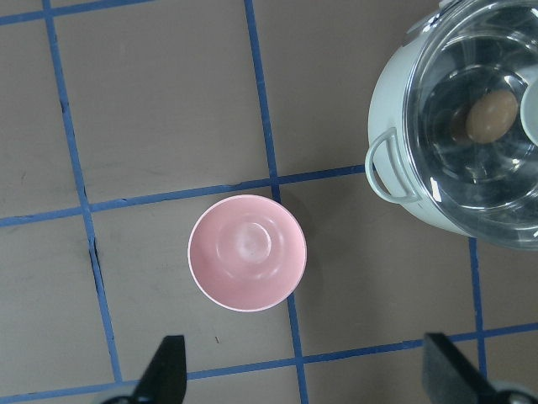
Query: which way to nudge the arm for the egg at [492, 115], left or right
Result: Right.
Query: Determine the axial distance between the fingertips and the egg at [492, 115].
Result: 10.2 inches.
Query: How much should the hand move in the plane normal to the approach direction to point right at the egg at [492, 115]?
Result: 8.6 inches right / 4.8 inches up.
